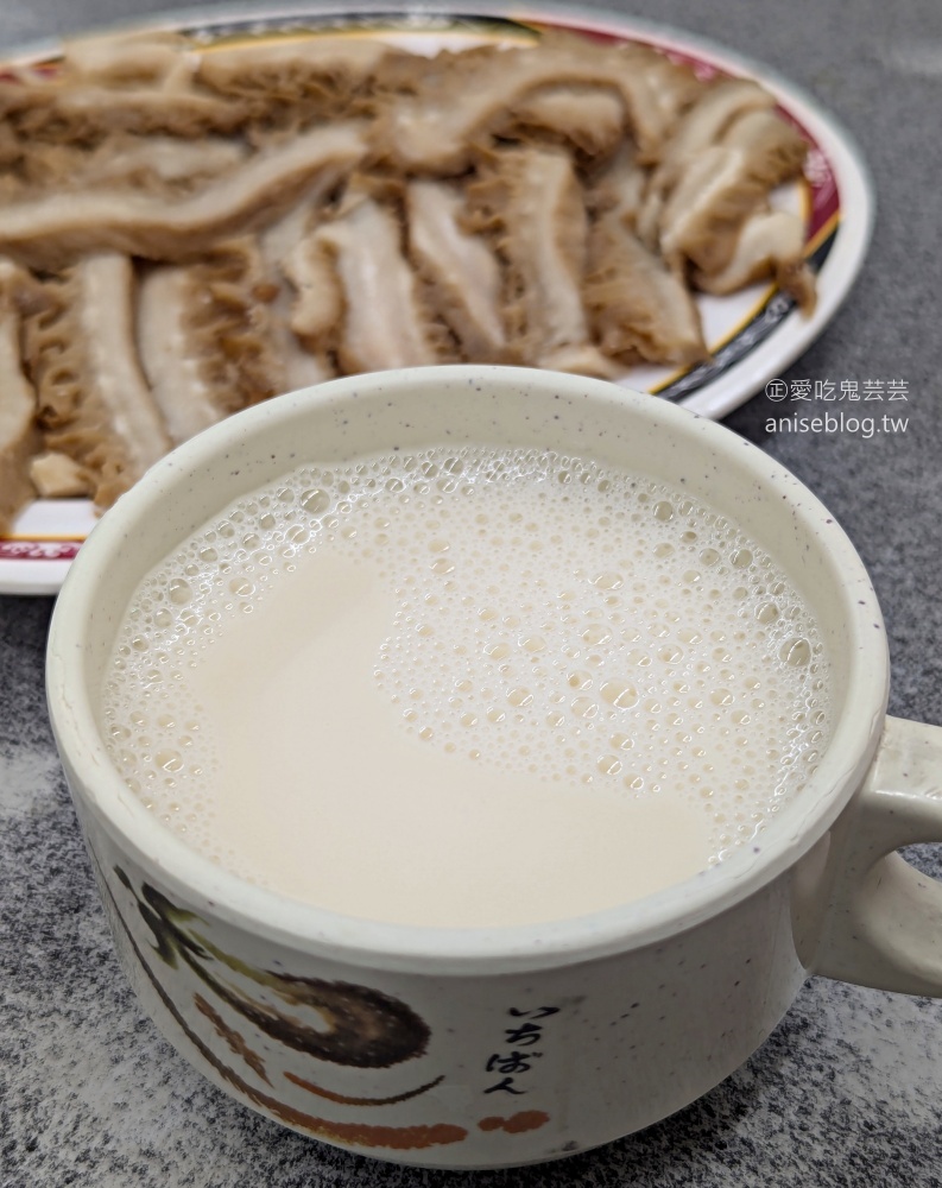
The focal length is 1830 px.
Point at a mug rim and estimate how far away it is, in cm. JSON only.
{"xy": [456, 941], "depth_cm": 20.0}
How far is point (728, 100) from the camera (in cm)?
44.5
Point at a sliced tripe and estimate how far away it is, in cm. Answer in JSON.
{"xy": [509, 84], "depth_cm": 43.6}
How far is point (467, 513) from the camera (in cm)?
27.7
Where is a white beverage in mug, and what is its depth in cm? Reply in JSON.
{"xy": [468, 689], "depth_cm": 25.3}
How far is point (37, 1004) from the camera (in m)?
0.281
